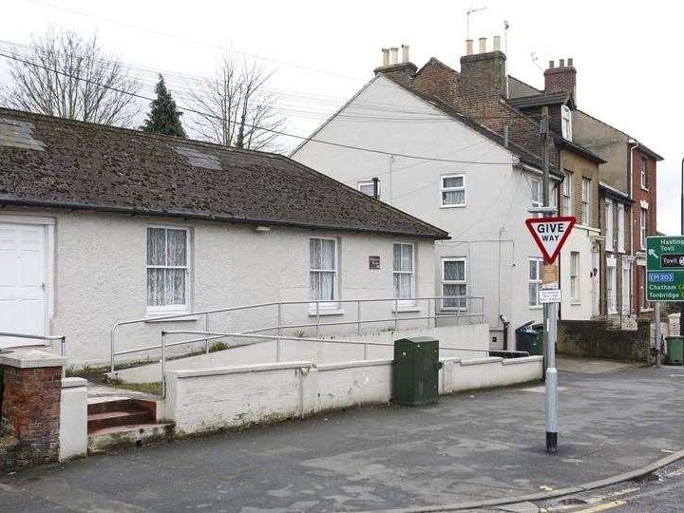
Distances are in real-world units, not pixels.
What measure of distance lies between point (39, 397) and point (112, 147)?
847 centimetres

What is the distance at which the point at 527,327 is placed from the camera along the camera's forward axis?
2568cm

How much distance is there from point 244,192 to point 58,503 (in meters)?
11.0

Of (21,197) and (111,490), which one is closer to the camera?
(111,490)

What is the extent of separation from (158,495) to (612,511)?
4.61m

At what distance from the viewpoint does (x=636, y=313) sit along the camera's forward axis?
129ft

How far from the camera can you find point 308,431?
1128 cm

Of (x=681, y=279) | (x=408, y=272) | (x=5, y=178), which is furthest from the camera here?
(x=681, y=279)

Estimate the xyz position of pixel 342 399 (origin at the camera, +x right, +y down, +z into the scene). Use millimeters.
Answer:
(8, 2446, 13039)

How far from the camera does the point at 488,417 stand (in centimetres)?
1325

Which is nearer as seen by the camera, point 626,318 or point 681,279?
point 681,279

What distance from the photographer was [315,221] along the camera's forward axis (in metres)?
18.1

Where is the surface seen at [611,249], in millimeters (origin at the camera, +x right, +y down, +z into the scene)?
(12369, -327, 35039)

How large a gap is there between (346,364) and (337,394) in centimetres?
53

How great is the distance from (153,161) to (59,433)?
8.79 m

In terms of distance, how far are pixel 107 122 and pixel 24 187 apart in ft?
75.7

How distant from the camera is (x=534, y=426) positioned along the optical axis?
12565 millimetres

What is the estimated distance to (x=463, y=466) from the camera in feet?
31.0

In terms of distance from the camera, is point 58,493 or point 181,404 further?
point 181,404

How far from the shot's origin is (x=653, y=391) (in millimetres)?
18805

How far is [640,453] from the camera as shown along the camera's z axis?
35.2 ft

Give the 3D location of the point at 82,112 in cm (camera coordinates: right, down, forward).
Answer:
(-1138, -630, 3334)

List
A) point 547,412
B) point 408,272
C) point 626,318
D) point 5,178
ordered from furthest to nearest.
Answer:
point 626,318 → point 408,272 → point 5,178 → point 547,412
